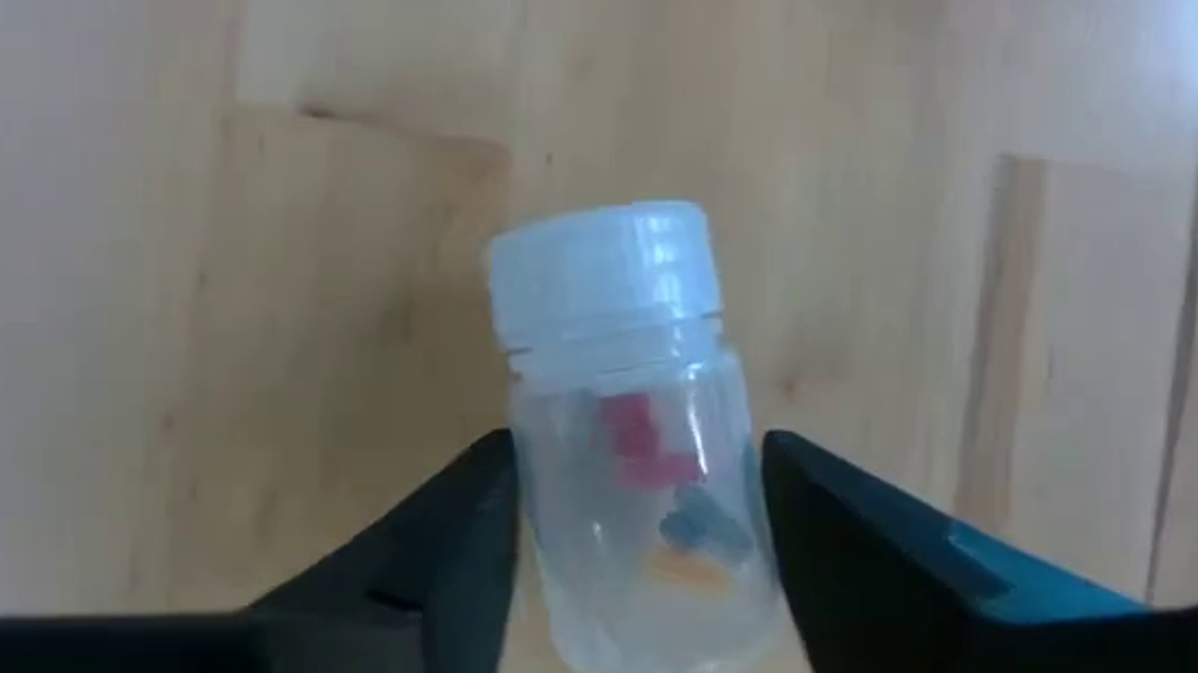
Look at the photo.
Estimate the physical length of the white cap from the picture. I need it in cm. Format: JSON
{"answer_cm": 3.2}
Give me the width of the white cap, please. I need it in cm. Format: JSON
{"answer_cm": 1.7}
